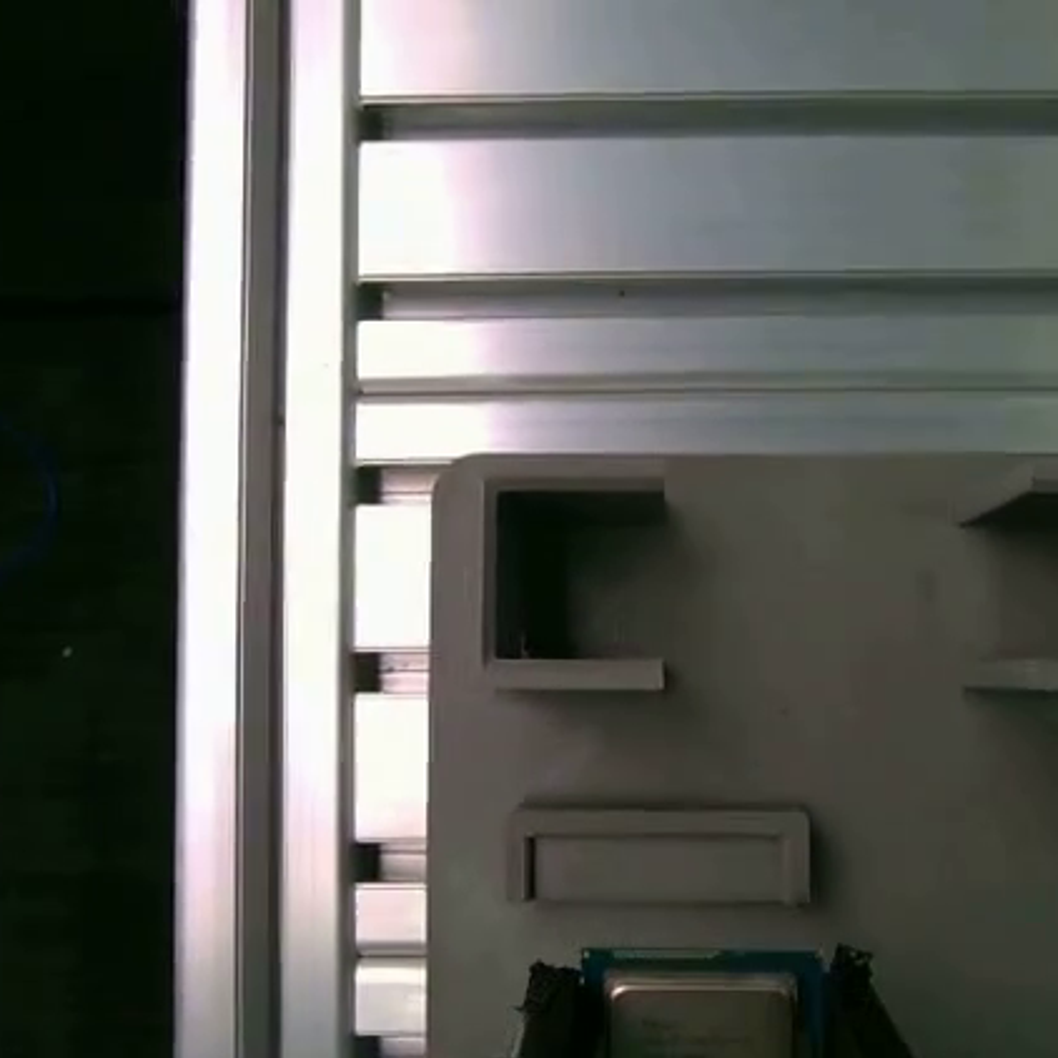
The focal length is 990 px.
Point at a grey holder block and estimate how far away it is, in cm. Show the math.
Position in the image: (575, 853)
Endpoints: (510, 857), (808, 857)
Size in pixels = 808 - 510 = 298 px
True size ~ 5.7 cm
Depth = focal length * true size / size in pixels = 990 * 5.7 / 298 = 18.9 cm
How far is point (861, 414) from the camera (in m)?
0.213
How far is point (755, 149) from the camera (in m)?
0.216
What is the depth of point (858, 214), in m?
0.215
